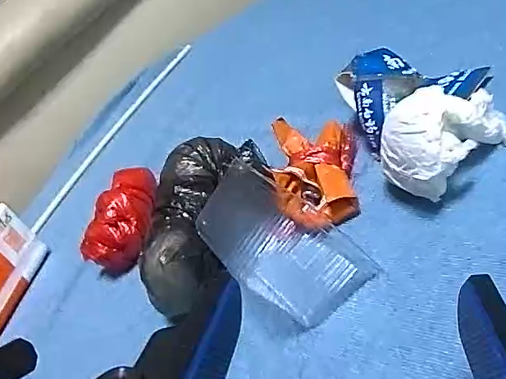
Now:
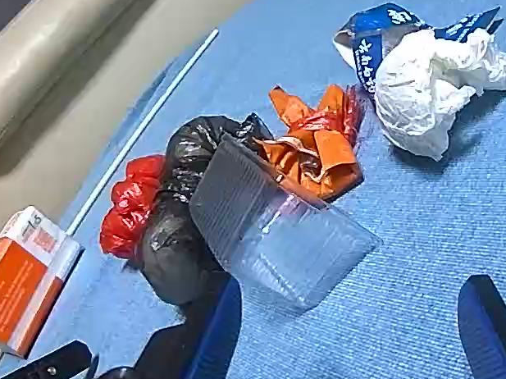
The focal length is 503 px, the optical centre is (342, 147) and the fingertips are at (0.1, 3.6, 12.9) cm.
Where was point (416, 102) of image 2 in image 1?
[426, 150]
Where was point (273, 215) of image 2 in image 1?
[278, 240]
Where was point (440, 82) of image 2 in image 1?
[447, 134]
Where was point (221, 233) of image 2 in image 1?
[230, 253]
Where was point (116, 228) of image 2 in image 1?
[101, 236]
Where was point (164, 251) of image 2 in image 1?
[171, 265]
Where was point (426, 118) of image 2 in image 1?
[432, 165]
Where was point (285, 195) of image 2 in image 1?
[290, 222]
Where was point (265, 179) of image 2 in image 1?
[276, 205]
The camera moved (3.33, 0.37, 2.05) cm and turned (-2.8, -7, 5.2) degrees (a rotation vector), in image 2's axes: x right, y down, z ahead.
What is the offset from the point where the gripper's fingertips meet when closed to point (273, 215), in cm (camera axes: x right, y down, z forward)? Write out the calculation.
Match in image 1: (278, 240)
Lens distortion: small
Corrected for the turn = (278, 240) rotated by (2.8, 7, -5.2) degrees = (347, 217)
Parallax in x = 347 - 273 = 74 px
Pixels from centre = 347 - 342 = 5 px
Depth = (focal length × move right - pixels from centre × move ahead) / parallax = (503 × 3.33 - 5 × 2.05) / 74 = (1674.99 - 10.25) / 74 = 1664.74 / 74 = 22.5 cm
Right of the camera = (x - centre x) × depth / focal length = (273 - 342) × 22.5 / 503 = -3.1 cm
Down from the camera = (y - centre y) × depth / focal length = (215 - 147) × 22.5 / 503 = 3.0 cm
Offset = (right, down, depth) - fingertips = (-3.1, 3.0, 22.5) - (0.1, 3.6, 12.9) = (-3.2, -0.6, 9.6) cm
Would closing now pinch that exact spot? no
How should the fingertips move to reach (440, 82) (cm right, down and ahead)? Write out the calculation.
Match in image 1: (447, 134)
Lens distortion: small
Corrected for the turn = (447, 134) rotated by (2.8, 7, -5.2) degrees = (511, 96)
Parallax in x = 511 - 440 = 71 px
Pixels from centre = 511 - 342 = 169 px
Depth = (focal length × move right - pixels from centre × move ahead) / parallax = (503 × 3.33 - 169 × 2.05) / 71 = (1674.99 - 346.45) / 71 = 1328.54 / 71 = 18.7 cm
Right of the camera = (x - centre x) × depth / focal length = (440 - 342) × 18.7 / 503 = 3.6 cm
Down from the camera = (y - centre y) × depth / focal length = (82 - 147) × 18.7 / 503 = -2.4 cm
Offset = (right, down, depth) - fingertips = (3.6, -2.4, 18.7) - (0.1, 3.6, 12.9) = (3.5, -6.0, 5.8) cm
Would closing now pinch that exact spot? no
